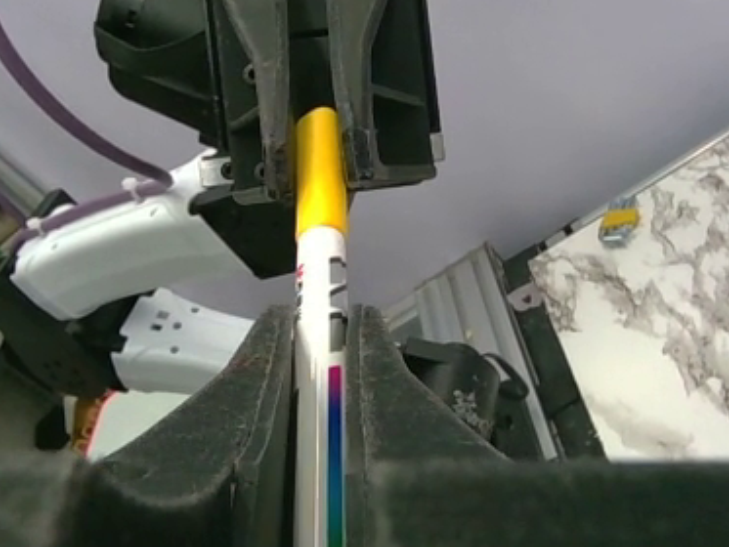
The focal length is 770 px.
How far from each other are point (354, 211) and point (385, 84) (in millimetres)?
553

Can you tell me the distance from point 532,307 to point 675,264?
13.6cm

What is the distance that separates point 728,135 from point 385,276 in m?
0.359

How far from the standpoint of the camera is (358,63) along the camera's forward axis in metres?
0.184

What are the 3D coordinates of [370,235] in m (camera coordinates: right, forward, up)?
(0.006, 0.792, 0.040)

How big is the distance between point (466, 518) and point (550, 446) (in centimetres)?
59.0

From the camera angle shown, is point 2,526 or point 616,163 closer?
point 2,526

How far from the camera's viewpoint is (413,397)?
3.94 inches

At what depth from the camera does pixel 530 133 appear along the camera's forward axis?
728mm

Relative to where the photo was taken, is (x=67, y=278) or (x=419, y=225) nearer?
(x=67, y=278)

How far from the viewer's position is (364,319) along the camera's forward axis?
13.6 centimetres

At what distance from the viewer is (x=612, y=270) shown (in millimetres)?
668

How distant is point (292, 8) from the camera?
0.225 meters

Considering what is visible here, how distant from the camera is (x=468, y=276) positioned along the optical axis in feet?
2.599

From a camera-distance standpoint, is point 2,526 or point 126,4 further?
point 126,4

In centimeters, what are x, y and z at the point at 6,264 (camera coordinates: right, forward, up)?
(-22.8, 48.6, 0.6)

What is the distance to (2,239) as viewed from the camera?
2322 millimetres
